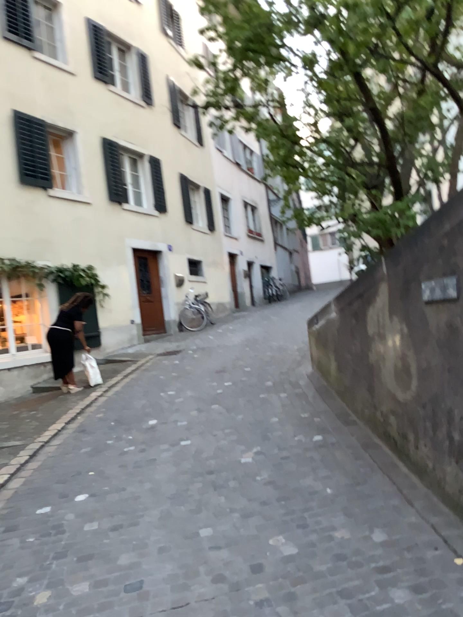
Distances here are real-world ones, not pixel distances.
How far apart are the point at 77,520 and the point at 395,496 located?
2075 millimetres

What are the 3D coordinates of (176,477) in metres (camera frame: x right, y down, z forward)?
(-0.42, 1.34, 3.90)

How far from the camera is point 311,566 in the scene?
2502 mm

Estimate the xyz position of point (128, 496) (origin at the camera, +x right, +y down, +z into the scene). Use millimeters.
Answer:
(-742, 1409, 3686)

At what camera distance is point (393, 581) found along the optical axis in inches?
90.8

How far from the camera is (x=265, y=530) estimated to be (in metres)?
2.94

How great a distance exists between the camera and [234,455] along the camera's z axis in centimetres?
416

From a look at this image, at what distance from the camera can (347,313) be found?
4.78m

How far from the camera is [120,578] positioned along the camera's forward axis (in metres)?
2.65

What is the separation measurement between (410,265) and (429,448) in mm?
1117

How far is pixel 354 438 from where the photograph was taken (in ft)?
13.4

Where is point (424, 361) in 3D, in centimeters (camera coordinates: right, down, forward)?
(117, 36, 308)

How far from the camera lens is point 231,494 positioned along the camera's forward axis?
3.47 metres

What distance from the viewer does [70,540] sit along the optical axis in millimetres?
3170

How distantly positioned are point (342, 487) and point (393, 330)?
1128 mm
